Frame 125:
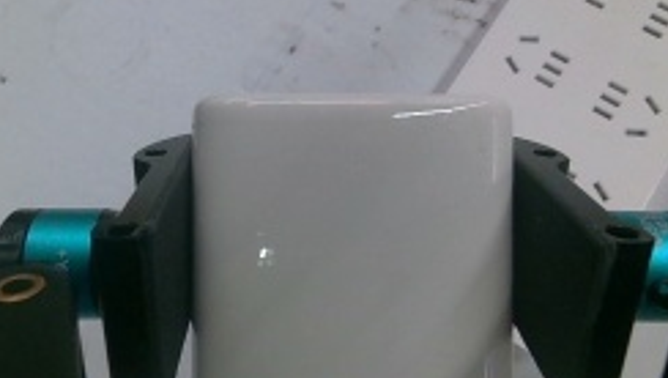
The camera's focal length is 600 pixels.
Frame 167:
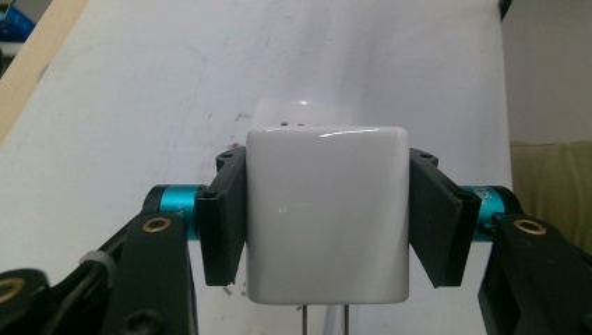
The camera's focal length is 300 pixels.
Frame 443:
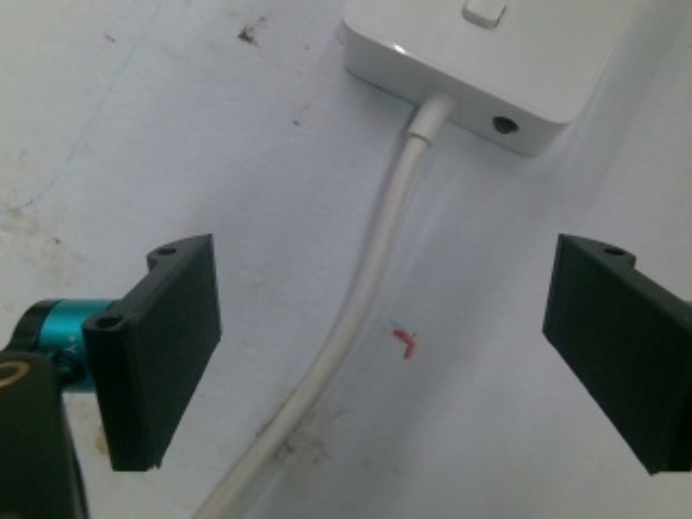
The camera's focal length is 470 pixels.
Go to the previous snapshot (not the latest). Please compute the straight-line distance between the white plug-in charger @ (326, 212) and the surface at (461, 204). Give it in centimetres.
3.5 centimeters
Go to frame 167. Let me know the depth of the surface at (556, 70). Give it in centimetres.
98.5 centimeters
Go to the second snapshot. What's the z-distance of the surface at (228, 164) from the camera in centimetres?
9.1 centimeters
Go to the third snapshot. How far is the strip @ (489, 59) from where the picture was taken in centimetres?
15.2 centimeters
